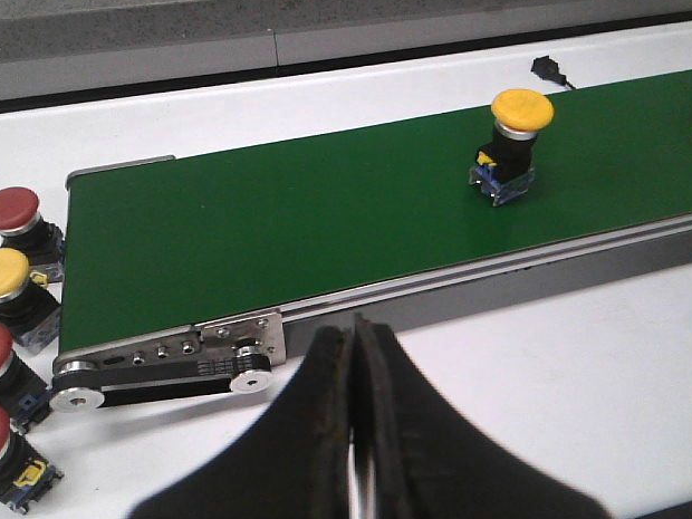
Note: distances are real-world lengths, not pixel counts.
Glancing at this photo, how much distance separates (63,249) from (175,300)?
0.143m

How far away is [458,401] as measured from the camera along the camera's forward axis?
0.376 meters

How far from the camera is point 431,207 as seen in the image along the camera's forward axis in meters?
0.388

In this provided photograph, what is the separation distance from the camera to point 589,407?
0.373 meters

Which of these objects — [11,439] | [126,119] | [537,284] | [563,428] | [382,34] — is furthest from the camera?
[382,34]

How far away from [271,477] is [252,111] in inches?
20.80

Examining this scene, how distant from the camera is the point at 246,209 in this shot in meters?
0.387

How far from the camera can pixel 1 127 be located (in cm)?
53.6

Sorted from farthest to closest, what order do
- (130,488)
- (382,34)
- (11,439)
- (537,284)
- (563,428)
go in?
(382,34) → (537,284) → (563,428) → (130,488) → (11,439)

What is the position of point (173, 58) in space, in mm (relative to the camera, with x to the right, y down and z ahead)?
(-175, -204, 552)

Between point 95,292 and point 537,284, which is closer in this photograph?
point 95,292

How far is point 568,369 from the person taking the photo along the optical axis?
389 millimetres

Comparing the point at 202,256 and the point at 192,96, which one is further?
the point at 192,96

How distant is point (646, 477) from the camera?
0.347 metres

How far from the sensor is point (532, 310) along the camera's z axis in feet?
1.372

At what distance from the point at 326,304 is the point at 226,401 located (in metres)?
0.098

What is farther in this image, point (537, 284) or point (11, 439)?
point (537, 284)

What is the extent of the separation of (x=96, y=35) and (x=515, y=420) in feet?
1.606

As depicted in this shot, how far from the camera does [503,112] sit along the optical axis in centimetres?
33.8

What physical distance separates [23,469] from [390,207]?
27.1 centimetres

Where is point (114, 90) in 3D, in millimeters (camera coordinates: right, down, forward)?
(-240, -175, 567)

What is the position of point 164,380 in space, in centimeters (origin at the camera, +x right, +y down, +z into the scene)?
(-10.4, 6.9, 32.1)

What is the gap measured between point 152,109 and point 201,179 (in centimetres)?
19.8
